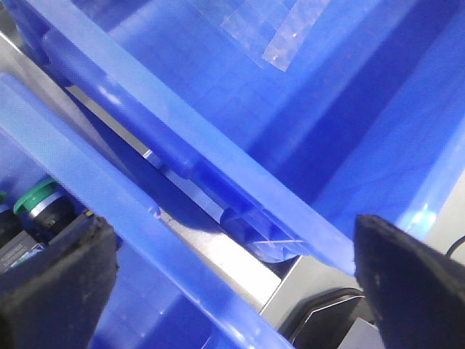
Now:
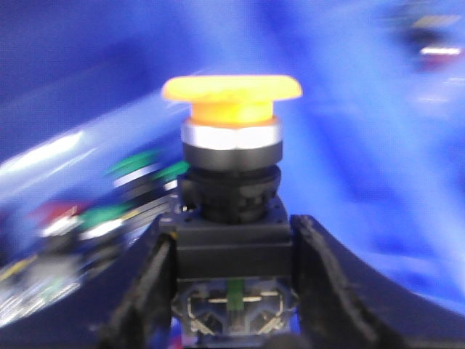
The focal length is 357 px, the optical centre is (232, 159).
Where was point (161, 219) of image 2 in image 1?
on the gripper
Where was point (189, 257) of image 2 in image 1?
moved
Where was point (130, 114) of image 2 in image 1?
out of view
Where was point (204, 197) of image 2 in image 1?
moved
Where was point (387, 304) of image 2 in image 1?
on the gripper
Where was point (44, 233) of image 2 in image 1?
out of view
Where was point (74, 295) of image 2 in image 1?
on the gripper
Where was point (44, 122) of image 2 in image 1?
out of view
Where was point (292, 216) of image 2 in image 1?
on the gripper
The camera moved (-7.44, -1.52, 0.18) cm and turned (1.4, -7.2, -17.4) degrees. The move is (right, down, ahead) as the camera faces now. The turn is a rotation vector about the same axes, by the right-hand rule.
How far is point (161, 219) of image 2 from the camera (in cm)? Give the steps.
In image 1: it moves with the camera, so can't triangulate
Estimated depth ≈ 10.8 cm
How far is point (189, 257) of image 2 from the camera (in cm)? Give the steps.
In image 1: it moved, so can't triangulate
Estimated depth ≈ 9.8 cm
